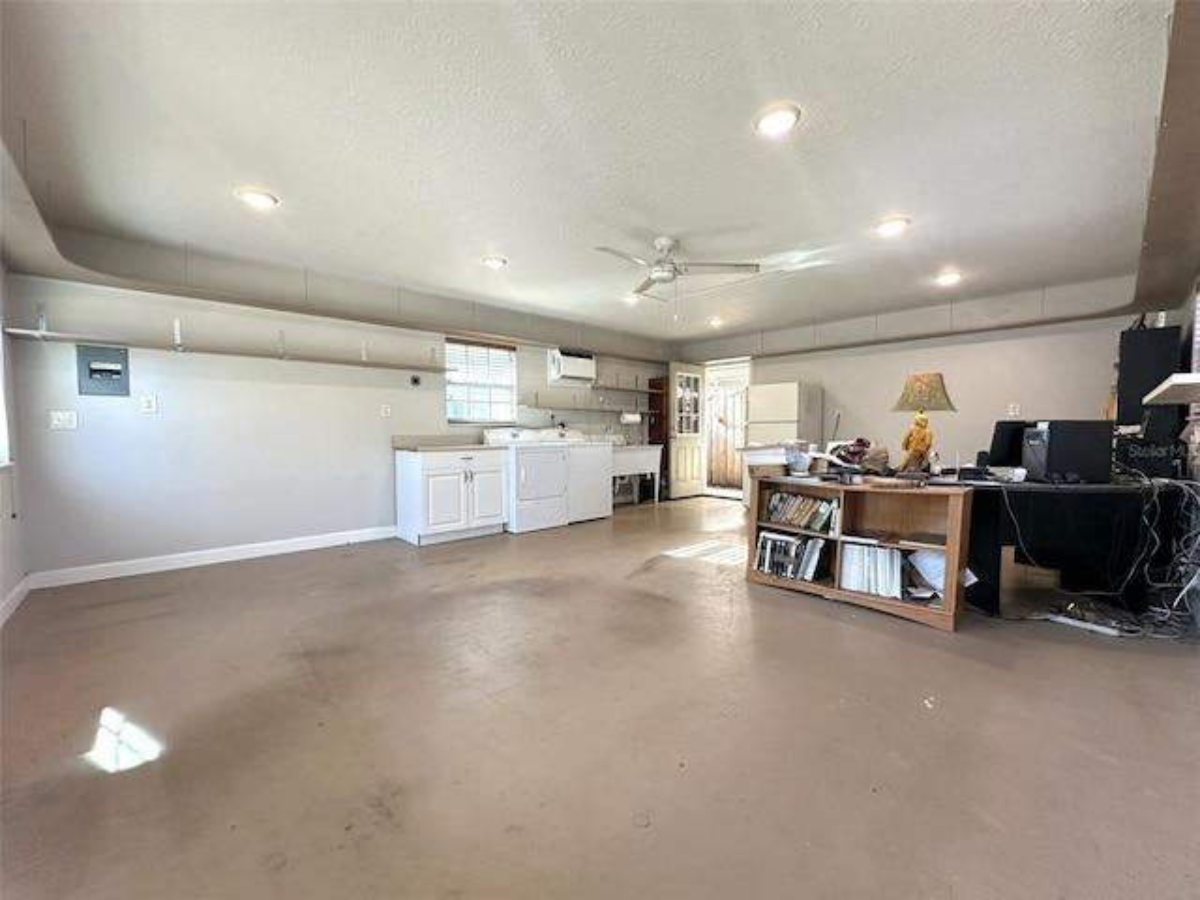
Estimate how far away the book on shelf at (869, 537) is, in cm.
315.0
